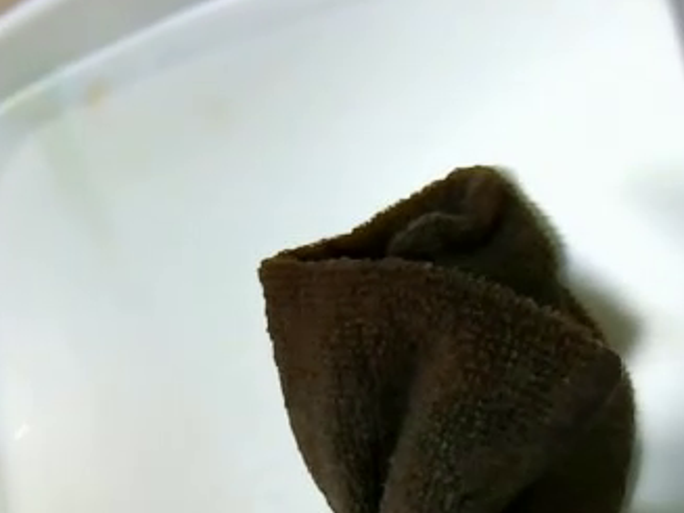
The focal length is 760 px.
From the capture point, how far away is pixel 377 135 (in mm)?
190

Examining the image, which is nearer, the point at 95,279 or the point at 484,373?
the point at 484,373

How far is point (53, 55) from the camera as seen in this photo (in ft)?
0.77

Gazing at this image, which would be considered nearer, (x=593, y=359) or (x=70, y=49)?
(x=593, y=359)

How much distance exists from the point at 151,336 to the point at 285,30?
96 millimetres

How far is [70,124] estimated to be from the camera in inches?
9.36

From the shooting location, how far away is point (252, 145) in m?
0.21

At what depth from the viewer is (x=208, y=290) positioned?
213 mm

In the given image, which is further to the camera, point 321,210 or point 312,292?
point 321,210

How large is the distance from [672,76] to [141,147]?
149 millimetres

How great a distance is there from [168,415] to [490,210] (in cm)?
11.8

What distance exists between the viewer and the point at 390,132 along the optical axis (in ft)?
0.62

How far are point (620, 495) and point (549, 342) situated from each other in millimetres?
67

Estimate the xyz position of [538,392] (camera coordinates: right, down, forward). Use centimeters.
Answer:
(3.1, 2.1, 11.6)

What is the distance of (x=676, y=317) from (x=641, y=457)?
0.03 m

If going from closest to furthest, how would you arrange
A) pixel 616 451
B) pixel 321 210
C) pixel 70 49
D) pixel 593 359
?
pixel 593 359, pixel 616 451, pixel 321 210, pixel 70 49

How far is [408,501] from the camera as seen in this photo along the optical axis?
4.61 inches

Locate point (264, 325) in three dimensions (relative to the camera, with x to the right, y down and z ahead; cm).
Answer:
(-2.1, 1.8, 20.5)

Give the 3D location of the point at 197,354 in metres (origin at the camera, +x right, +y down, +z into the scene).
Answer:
(-0.042, 0.028, 0.215)

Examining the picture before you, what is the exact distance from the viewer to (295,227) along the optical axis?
0.20 m

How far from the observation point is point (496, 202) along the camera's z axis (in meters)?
0.16

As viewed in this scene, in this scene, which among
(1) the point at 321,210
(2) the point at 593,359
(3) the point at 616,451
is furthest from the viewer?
(1) the point at 321,210

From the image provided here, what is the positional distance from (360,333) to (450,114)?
75 millimetres
